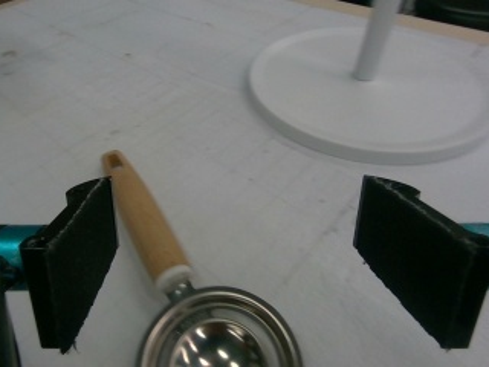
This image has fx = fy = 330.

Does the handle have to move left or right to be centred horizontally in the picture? Right
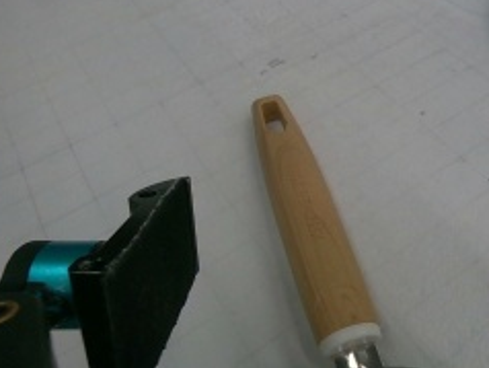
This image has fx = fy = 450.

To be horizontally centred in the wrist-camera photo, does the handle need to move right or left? Left
